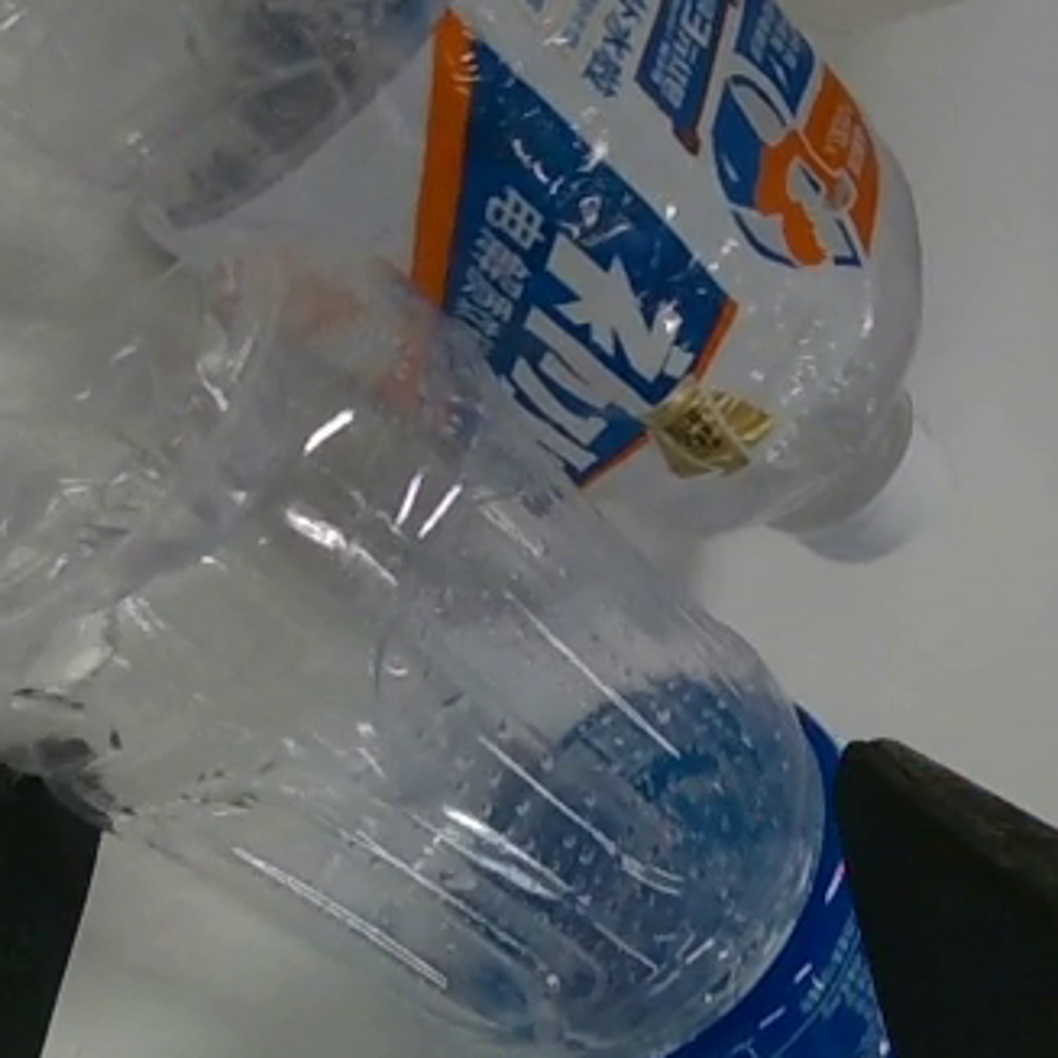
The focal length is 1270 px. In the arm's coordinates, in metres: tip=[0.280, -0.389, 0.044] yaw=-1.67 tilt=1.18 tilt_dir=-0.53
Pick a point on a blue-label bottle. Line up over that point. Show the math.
Blue-label bottle: pixel (499, 804)
Where the gripper would land: (457, 764)
Offset right in the picture ≈ -0.005 m (measured parallel to the ground, though from here the point appears right of the landing spot)
Offset up in the picture ≈ -0.004 m
Picture right, in the arm's axes = (cos(yaw), sin(yaw)) = (cos(-1.67), sin(-1.67)) = (-0.099, -0.995)
Picture up, in the arm's axes = (-sin(yaw), cos(yaw)) = (0.995, -0.099)
Move = offset right * picture right + offset up * picture up = -0.005 * (-0.099, -0.995) + (-0.004) * (0.995, -0.099) = (-0.003, 0.005) m
Goal = tip + move = (0.280, -0.389) + (-0.003, 0.005) = (0.277, -0.384) m
Length of the move = sqrt((-0.003)^2 + 0.005^2) = 0.006 m
Lined up before moving (within 0.02 m)? 0.006 < 0.02, so yes
